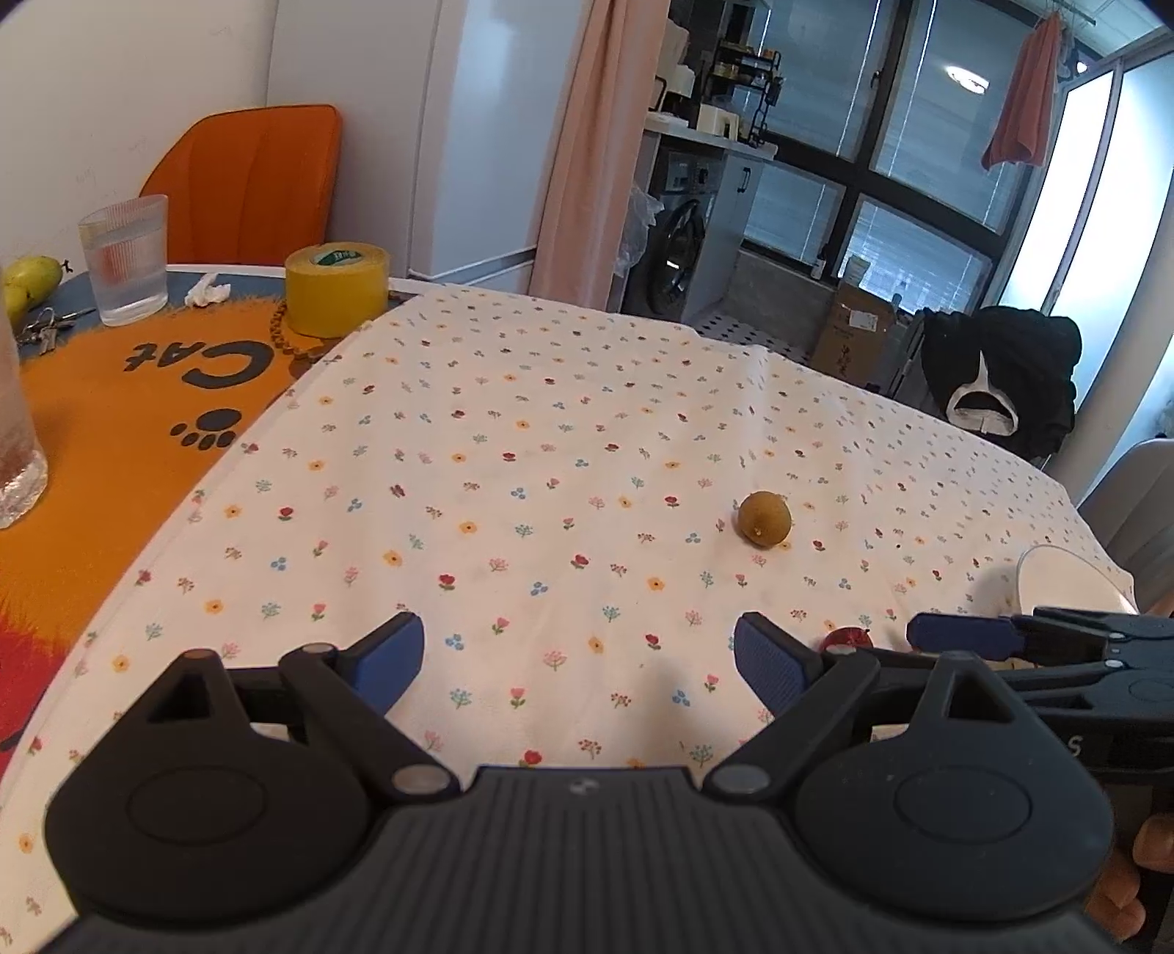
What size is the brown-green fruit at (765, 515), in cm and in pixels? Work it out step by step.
Physical size: about 2.8 cm
Endpoints: (754, 546), (774, 493)
Size in the image = sqrt((774 - 754)^2 + (546 - 493)^2) = 57 px
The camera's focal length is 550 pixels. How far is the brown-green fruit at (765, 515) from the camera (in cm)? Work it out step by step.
Distance = focal length * physical size / size in the image = 550 * 2.8 / 57 = 27.0 cm
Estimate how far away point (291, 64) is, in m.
0.692
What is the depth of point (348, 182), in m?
0.779
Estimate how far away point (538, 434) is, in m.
0.299
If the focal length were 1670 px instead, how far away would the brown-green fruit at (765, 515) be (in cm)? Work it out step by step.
Distance = focal length * physical size / size in the image = 1670 * 2.8 / 57 = 82.0 cm
